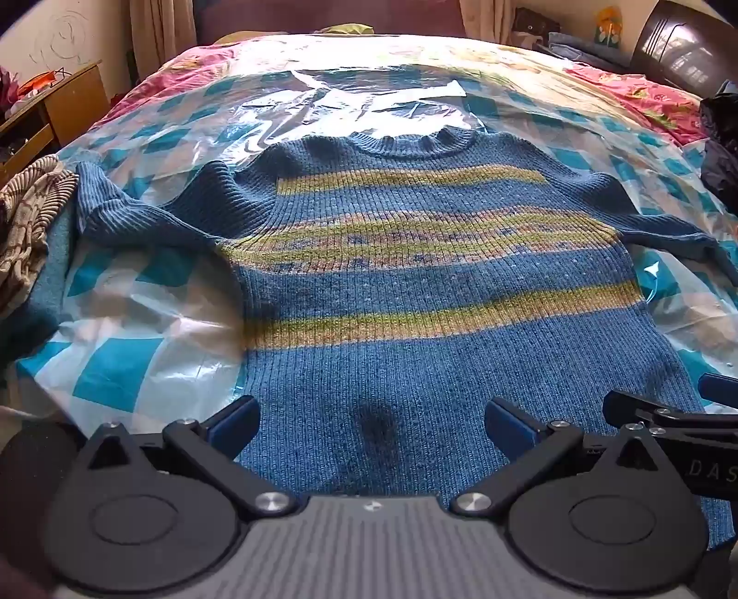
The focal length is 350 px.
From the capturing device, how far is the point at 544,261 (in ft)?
0.81

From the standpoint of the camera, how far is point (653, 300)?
233 millimetres

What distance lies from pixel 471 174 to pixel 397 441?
269mm

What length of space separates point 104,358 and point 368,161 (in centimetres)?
28.8

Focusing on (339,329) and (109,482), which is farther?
(339,329)

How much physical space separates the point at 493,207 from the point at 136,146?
1.568 ft

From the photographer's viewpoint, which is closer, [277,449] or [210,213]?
[277,449]

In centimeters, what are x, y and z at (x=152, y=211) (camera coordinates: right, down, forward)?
(-18.9, -9.3, 24.2)

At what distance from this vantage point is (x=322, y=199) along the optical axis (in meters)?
0.29

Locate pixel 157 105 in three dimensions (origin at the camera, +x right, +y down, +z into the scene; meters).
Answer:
(-0.431, -0.429, 0.488)

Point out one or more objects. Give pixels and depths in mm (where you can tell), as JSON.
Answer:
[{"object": "brown patterned garment", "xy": [28, 221]}, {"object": "floral bedspread", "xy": [646, 92]}, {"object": "blue striped sweater", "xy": [415, 295], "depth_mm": 235}, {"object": "bed", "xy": [194, 51], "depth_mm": 804}, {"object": "wooden cabinet", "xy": [51, 111]}, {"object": "blue-and-white checked plastic sheet", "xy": [116, 369], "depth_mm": 168}]

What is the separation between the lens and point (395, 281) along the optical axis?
0.24m

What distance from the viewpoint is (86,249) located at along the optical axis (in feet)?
0.88

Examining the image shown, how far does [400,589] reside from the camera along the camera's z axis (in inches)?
1.45

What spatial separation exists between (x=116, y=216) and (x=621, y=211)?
20.85 inches

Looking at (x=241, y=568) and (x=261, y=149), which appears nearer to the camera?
(x=241, y=568)

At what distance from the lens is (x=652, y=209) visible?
12.86 inches

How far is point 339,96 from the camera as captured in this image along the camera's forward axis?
0.45 meters
